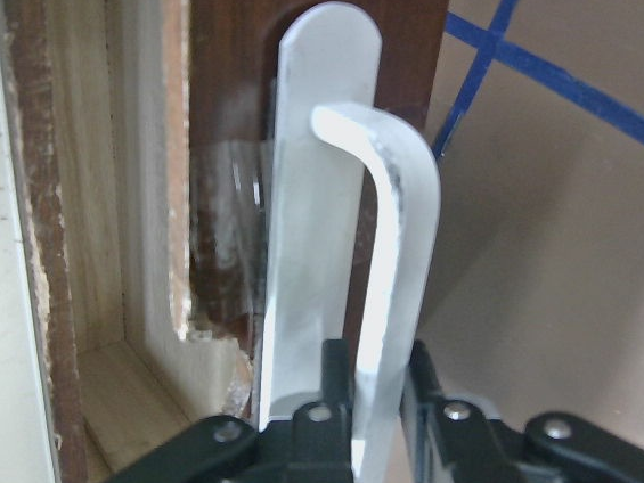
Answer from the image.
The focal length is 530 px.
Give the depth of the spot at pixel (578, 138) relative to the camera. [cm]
From the lens, the spot at pixel (578, 138) is about 23.9 centimetres away.

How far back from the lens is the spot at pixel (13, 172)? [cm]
The camera is separated from the spot at pixel (13, 172) by 17.9 centimetres.

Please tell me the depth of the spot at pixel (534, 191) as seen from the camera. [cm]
The spot at pixel (534, 191) sits 26.1 centimetres from the camera.

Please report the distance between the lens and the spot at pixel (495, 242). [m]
The range from the camera to the spot at pixel (495, 242) is 0.283 metres.

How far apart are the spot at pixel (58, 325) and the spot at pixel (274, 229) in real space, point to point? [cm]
The spot at pixel (58, 325) and the spot at pixel (274, 229) are 11.9 centimetres apart.

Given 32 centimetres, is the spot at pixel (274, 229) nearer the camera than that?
Yes

